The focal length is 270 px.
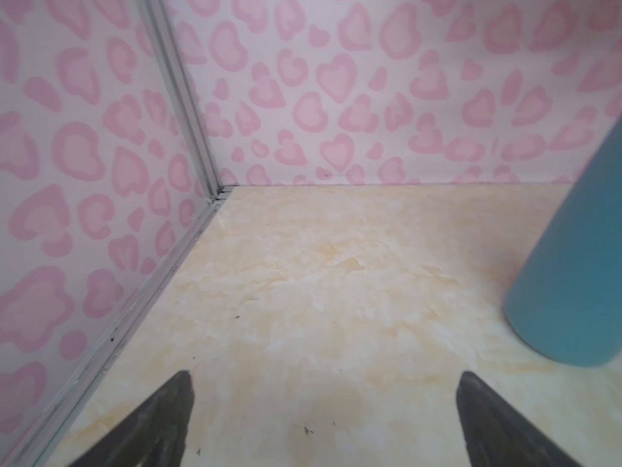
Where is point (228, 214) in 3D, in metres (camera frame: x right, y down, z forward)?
(-0.158, -0.034, 0.531)

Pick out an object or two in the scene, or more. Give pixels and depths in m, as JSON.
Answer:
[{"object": "blue vase", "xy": [617, 239], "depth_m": 0.188}]

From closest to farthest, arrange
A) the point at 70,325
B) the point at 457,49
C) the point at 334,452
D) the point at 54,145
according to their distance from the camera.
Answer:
the point at 334,452
the point at 54,145
the point at 70,325
the point at 457,49

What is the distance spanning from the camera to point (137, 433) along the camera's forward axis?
7.1 cm

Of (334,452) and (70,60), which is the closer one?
(334,452)

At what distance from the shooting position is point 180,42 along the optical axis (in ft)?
1.64

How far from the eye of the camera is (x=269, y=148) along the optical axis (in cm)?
59.0

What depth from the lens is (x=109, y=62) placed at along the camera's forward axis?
0.41 meters

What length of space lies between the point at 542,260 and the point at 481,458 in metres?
0.24

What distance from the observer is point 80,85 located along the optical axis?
14.60 inches

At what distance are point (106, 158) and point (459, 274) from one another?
0.52 m

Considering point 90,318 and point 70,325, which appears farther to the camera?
point 90,318

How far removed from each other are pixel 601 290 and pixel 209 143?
0.64m

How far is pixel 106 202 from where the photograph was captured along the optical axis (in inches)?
16.15

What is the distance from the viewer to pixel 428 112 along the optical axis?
49.9 centimetres

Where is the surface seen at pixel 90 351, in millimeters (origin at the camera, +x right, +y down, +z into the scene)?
(-298, 150, 386)

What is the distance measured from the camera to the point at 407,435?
237mm

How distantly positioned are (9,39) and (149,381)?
0.37 meters
